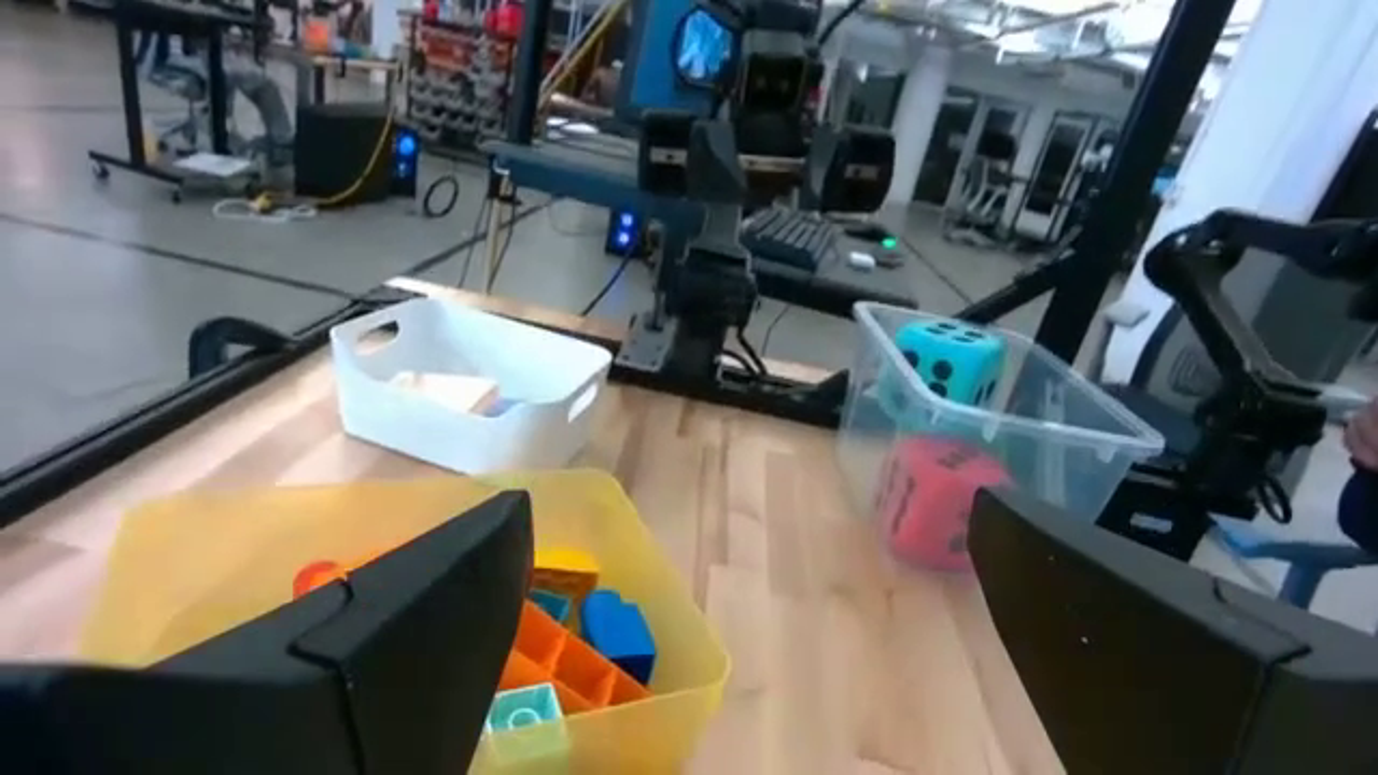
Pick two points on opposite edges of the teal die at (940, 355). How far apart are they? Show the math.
True size: about 9.4 cm
Opposite edges: (896, 341), (1000, 376)
Size in pixels = sqrt((1000 - 896)^2 + (376 - 341)^2) = 110 px
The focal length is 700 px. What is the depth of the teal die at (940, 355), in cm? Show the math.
Distance = focal length * true size / size in pixels = 700 * 9.4 / 110 = 59.8 cm
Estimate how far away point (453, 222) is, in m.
4.650
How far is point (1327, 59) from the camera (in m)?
1.813
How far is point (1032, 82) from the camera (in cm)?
412.1
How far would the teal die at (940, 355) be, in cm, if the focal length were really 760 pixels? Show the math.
Distance = focal length * true size / size in pixels = 760 * 9.4 / 110 = 64.9 cm
